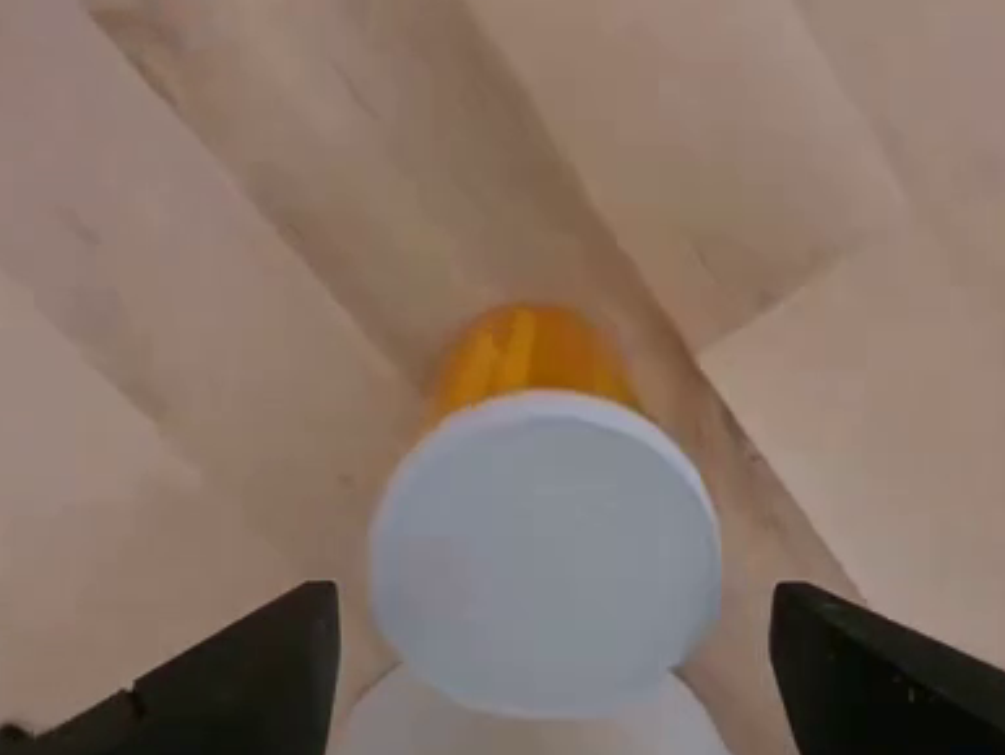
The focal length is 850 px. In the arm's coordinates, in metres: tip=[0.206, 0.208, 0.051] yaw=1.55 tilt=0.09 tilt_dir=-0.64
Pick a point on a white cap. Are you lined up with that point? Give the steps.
White cap: at (548, 553)
Where the gripper would land: (568, 615)
Offset right in the image ≈ -0.003 m
Offset up in the image ≈ 0.016 m
Image right, in the arm's axes = (cos(yaw), sin(yaw)) = (cos(1.55), sin(1.55)) = (0.021, 1.000)
Image up, in the arm's axes = (-sin(yaw), cos(yaw)) = (-1.000, 0.021)
Move = offset right × image right + offset up × image up = -0.003 × (0.021, 1.000) + 0.016 × (-1.000, 0.021) = (-0.016, -0.003) m
New position = tip + move = (0.206, 0.208) + (-0.016, -0.003) = (0.190, 0.205) m
Distance to move = √((-0.016)² + (-0.003)²) = 0.016 m
Lined up (within 0.02 m)? 0.016 < 0.02, so yes
